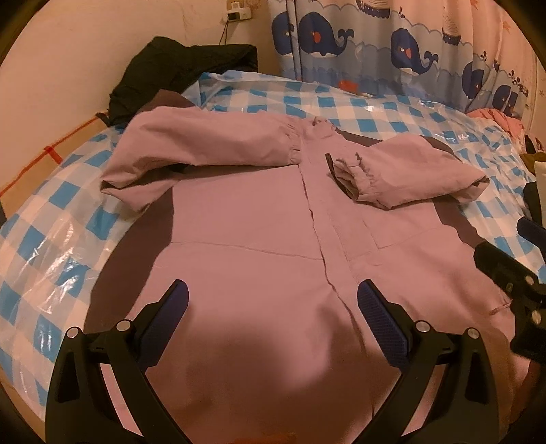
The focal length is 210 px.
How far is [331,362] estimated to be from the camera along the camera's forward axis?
0.454 feet

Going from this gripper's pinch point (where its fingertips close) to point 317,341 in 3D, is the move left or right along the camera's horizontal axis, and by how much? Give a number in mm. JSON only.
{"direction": "right", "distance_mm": 40}

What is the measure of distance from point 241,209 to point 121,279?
0.596 ft

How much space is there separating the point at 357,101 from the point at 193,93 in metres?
0.540

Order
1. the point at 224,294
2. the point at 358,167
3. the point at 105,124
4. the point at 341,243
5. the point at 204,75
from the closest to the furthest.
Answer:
the point at 224,294 → the point at 341,243 → the point at 358,167 → the point at 105,124 → the point at 204,75

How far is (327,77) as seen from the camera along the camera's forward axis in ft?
2.542

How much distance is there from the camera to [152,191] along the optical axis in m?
0.285

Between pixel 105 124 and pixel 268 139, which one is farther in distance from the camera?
pixel 105 124

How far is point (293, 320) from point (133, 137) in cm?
31.1

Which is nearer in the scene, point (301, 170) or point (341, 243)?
point (341, 243)

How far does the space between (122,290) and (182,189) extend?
0.181 meters

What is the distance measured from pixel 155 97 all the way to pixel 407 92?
92.4 cm

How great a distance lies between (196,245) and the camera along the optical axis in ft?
0.777

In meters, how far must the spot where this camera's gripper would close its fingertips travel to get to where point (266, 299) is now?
0.067

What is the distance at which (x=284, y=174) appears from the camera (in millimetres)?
346

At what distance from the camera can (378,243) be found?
0.234m

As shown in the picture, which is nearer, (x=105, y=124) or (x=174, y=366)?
(x=174, y=366)

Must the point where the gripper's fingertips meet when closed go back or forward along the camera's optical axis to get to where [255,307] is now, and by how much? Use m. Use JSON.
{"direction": "forward", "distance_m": 0.051}

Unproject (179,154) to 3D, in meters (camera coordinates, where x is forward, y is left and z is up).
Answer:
(0.282, 0.137, 0.104)

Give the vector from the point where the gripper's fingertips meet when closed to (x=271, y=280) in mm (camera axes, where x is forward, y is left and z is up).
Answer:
(73, 0, -21)

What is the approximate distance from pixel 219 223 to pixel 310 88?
653 mm

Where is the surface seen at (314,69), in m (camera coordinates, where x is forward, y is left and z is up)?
(0.738, -0.193, 0.686)

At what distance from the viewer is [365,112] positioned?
21.64 inches

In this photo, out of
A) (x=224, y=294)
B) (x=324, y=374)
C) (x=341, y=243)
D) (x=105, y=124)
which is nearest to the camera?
(x=324, y=374)

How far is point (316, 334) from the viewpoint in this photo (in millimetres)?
161

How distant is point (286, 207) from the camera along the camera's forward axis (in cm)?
28.8

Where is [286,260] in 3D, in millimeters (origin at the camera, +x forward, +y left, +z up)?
(222, -16, -39)
